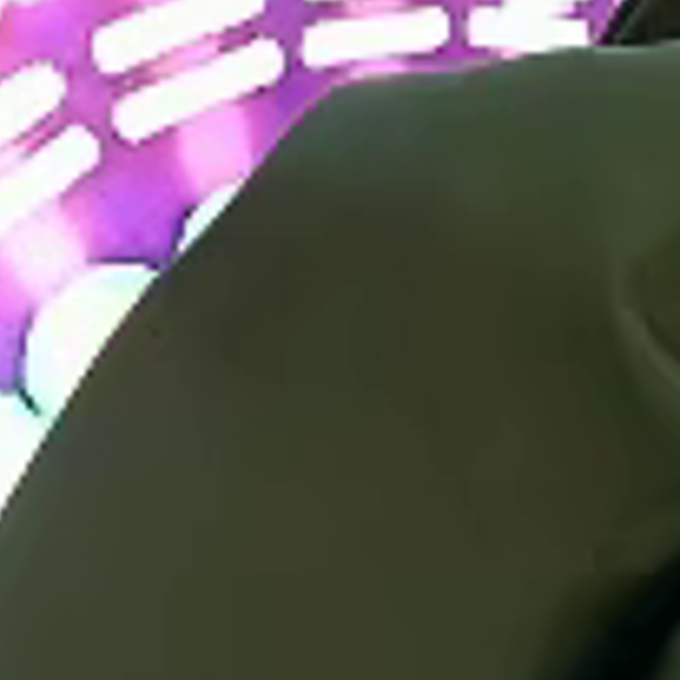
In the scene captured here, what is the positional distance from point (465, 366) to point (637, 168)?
5.3 cm

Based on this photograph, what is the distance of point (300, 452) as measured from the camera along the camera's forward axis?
32.3 cm

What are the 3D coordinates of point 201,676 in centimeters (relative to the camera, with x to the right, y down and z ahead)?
(-2.9, 7.0, 32.8)

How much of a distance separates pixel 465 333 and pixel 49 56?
96mm

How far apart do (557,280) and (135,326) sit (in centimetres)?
8.5

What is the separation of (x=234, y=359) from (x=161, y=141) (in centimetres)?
4.6

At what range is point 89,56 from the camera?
30.4 cm

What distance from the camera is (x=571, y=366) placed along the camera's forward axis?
337 mm

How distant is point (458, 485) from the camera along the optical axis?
0.35m

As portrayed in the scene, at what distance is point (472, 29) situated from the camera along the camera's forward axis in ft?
1.17

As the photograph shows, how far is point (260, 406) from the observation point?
31.4 cm

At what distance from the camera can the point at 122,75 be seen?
12.17 inches

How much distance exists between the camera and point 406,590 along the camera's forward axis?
0.35 metres

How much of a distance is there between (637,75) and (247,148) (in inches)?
3.13

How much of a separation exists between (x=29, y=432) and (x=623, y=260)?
123 mm

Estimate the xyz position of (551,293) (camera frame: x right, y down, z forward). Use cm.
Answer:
(4.3, -0.9, 32.1)

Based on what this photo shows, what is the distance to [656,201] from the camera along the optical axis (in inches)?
12.67

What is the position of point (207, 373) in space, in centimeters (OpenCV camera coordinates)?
(-2.5, 0.6, 30.6)
